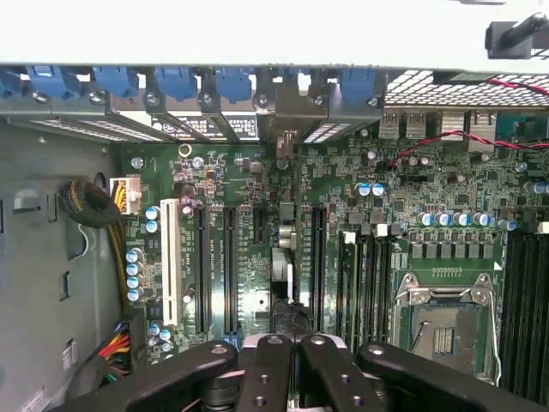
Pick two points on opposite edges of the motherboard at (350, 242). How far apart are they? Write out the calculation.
Real span ≈ 27.3 cm
Endpoints: (127, 230), (505, 252)
Apparent span = √((505 − 127)² + (252 − 230)²) = 379 px
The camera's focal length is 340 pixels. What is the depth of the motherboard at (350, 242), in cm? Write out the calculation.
Depth = focal length × real span ÷ apparent span = 340 × 27.3 ÷ 379 = 24.5 cm
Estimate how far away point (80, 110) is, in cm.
12.3
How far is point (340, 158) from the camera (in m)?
0.23
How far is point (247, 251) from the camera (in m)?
0.24
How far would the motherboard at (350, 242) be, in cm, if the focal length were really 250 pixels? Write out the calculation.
Depth = focal length × real span ÷ apparent span = 250 × 27.3 ÷ 379 = 18.0 cm
